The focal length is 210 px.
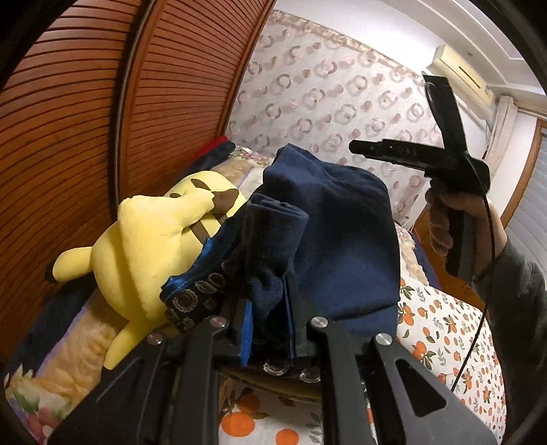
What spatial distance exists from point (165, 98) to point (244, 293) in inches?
25.11

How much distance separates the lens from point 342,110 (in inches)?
64.63

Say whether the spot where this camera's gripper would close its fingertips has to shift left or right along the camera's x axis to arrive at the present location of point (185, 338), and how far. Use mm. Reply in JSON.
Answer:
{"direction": "left", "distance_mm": 33}

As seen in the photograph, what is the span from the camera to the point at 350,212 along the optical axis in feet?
0.599

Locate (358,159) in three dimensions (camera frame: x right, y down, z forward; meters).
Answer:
(0.857, -0.668, 1.848)

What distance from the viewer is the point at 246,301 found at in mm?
91

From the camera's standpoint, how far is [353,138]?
175.9 cm

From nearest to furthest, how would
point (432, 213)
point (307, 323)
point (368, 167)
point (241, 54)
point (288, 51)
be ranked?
point (307, 323), point (432, 213), point (241, 54), point (288, 51), point (368, 167)

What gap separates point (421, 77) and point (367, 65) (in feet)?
1.906

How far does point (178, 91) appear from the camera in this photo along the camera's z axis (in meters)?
0.520

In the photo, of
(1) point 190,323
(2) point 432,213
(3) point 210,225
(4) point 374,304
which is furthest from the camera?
(3) point 210,225

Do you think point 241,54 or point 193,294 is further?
point 241,54

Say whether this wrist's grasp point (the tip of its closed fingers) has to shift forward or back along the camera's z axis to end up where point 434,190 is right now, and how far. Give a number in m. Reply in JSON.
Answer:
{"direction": "forward", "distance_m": 0.053}

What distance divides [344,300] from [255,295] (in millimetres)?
75

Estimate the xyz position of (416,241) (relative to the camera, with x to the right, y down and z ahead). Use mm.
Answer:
(1085, 102, 1289)

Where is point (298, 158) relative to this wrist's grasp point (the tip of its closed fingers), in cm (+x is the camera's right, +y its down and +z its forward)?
(3.2, -11.2, 9.5)

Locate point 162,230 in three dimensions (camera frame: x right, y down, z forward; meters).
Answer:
(-0.155, 0.004, 0.274)

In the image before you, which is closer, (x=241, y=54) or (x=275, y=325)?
(x=275, y=325)

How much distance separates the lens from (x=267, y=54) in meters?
1.449

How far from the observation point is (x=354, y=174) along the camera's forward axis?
0.225 meters

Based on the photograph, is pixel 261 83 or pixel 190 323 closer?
pixel 190 323

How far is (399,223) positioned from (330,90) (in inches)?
62.03

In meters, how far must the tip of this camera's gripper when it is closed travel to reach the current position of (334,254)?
0.059

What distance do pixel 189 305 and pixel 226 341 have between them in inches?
2.22

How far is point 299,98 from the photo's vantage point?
5.426 feet

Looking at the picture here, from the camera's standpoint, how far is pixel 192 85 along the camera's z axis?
1.880 feet

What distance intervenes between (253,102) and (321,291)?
6.639 feet
